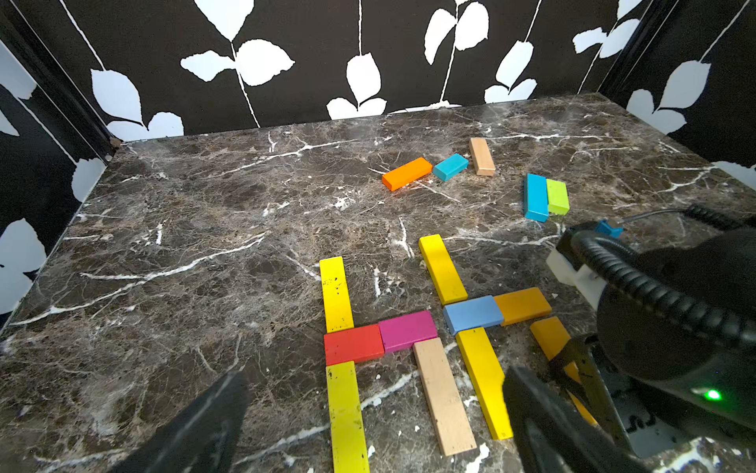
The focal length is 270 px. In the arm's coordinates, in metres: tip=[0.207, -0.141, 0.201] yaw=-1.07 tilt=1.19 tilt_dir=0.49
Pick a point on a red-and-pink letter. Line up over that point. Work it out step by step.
Red-and-pink letter: pixel (354, 344)
Spot straight below the gripper: (363, 437)
Offset right in the picture ≈ -0.011 m
Offset up in the picture ≈ 0.073 m
Picture right, in the arm's axes = (cos(yaw), sin(yaw)) = (cos(-1.07), sin(-1.07)) = (0.480, -0.877)
Picture up, in the arm's axes = (-sin(yaw), cos(yaw)) = (0.877, 0.480)
Move = offset right * picture right + offset up * picture up = -0.011 * (0.480, -0.877) + 0.073 * (0.877, 0.480) = (0.059, 0.045) m
Goal = tip + move = (0.207, -0.141) + (0.059, 0.045) = (0.266, -0.096) m
Length of the move = sqrt(0.059^2 + 0.045^2) = 0.074 m
Lined up before moving (within 0.02 m)? 0.074 >= 0.02, so no
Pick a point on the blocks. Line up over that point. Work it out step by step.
Blocks: pixel (407, 173)
Spot straight below the gripper: (363, 437)
Offset right in the picture ≈ 0.067 m
Offset up in the picture ≈ 0.341 m
Picture right, in the arm's axes = (cos(yaw), sin(yaw)) = (cos(-1.07), sin(-1.07)) = (0.480, -0.877)
Picture up, in the arm's axes = (-sin(yaw), cos(yaw)) = (0.877, 0.480)
Move = offset right * picture right + offset up * picture up = 0.067 * (0.480, -0.877) + 0.341 * (0.877, 0.480) = (0.331, 0.105) m
Goal = tip + move = (0.207, -0.141) + (0.331, 0.105) = (0.538, -0.036) m
Length of the move = sqrt(0.331^2 + 0.105^2) = 0.347 m
Lined up before moving (within 0.02 m)? 0.347 >= 0.02, so no
